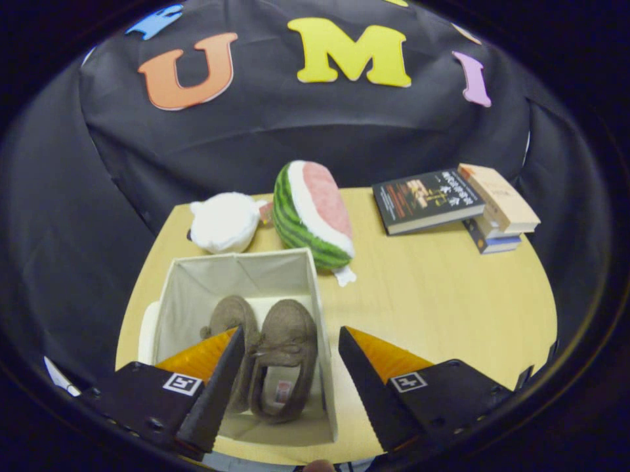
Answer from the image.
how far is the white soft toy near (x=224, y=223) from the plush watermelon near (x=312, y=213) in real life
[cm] Roughly 17.4 cm.
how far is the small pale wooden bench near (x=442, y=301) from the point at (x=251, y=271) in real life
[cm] Roughly 34.9 cm.
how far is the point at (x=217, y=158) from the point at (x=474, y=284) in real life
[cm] Roughly 80.8 cm.
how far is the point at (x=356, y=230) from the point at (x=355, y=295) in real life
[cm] Roughly 19.4 cm.
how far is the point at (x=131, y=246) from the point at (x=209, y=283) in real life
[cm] Roughly 67.6 cm.
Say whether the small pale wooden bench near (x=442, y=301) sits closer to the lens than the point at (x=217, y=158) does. Yep.
